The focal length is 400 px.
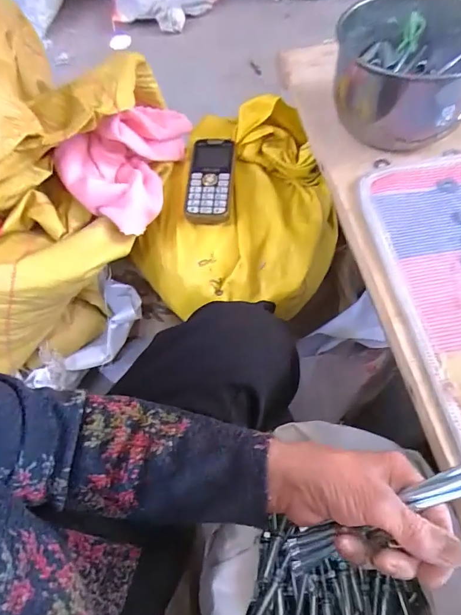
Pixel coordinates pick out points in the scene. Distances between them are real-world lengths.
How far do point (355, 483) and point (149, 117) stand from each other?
48.9 centimetres

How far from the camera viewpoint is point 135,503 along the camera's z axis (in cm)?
30.5

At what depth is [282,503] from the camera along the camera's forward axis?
0.269 metres

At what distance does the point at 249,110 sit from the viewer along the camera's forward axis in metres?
0.564

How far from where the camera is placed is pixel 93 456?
301 mm

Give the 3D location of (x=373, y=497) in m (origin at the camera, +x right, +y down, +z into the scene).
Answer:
(0.091, 0.121, 0.241)

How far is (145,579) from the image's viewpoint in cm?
36.9

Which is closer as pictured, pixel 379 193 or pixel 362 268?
pixel 362 268

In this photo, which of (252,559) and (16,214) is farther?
(16,214)

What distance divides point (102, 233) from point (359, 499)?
0.404 meters

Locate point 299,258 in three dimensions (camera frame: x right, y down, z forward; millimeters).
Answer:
(87, -59, 518)

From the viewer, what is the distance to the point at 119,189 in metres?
0.482

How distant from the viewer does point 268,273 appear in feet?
1.652

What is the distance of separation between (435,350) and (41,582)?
34.3 centimetres

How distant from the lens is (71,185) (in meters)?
0.494

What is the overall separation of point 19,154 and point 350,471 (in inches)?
17.80

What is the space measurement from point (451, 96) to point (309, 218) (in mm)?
190

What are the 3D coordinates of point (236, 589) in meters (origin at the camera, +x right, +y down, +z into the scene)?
(0.006, 0.274, 0.356)

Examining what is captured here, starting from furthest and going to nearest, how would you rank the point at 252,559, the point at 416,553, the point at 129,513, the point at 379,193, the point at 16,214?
the point at 16,214
the point at 379,193
the point at 252,559
the point at 129,513
the point at 416,553

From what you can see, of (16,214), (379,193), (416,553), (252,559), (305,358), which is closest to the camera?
(416,553)

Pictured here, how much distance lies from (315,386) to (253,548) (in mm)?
322

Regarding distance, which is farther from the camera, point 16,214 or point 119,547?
point 16,214

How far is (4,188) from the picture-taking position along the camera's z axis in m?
0.464
